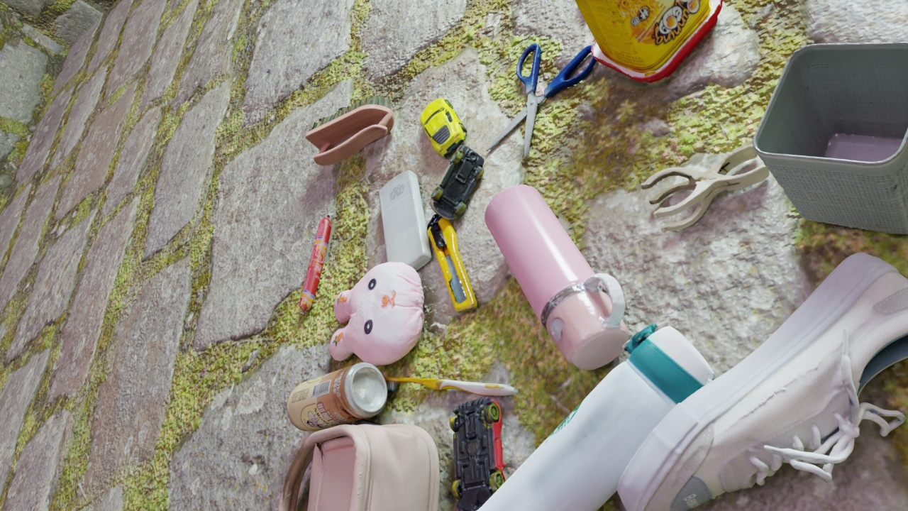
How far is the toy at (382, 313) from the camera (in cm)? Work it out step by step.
Opposite edges: (379, 263), (379, 366)
Real size across the view ≈ 11.9 cm
Size in the image = 366 - 263 = 103 px
Focal length ≈ 650 px
Depth = focal length · real size / size in the image = 650 · 11.9 / 103 = 75.1 cm
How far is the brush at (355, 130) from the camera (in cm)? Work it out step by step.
Opposite edges: (313, 158), (394, 116)
Real size across the view ≈ 13.2 cm
Size in the image = √((394 - 313)² + (158 - 116)²) = 91 px
Depth = focal length · real size / size in the image = 650 · 13.2 / 91 = 94.3 cm
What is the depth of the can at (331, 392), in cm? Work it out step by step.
Opposite edges: (288, 416), (387, 383)
Real size across the view ≈ 11.6 cm
Size in the image = √((387 - 288)² + (416 - 383)²) = 104 px
Depth = focal length · real size / size in the image = 650 · 11.6 / 104 = 72.5 cm
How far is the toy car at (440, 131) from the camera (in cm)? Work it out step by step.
Opposite edges: (427, 104), (455, 150)
Real size across the view ≈ 7.0 cm
Size in the image = √((455 - 427)² + (150 - 104)²) = 54 px
Depth = focal length · real size / size in the image = 650 · 7.0 / 54 = 84.3 cm
